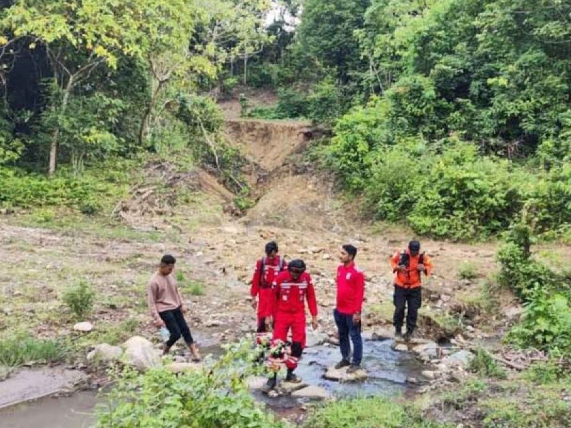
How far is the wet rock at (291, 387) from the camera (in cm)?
654.7
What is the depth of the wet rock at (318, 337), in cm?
863.3
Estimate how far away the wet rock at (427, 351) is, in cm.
806.2
